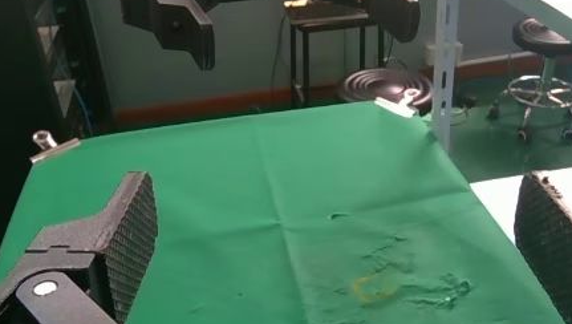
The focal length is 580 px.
Q1. What's the depth of point (73, 64) in this frame?
A1. Point (73, 64) sits about 2248 mm away.

Q2. What's the depth of point (246, 11) in this frame?
A2. Point (246, 11) sits about 2460 mm away.

Q3. What's the depth of point (358, 304) in this frame?
A3. Point (358, 304) sits about 596 mm away.

Q4. What's the depth of point (475, 227) in this frame?
A4. Point (475, 227) sits about 680 mm away.

Q5. What's the depth of point (235, 259) in this frame?
A5. Point (235, 259) sits about 665 mm away.

Q6. What's the depth of point (228, 72) in this frame?
A6. Point (228, 72) sits about 2596 mm away.

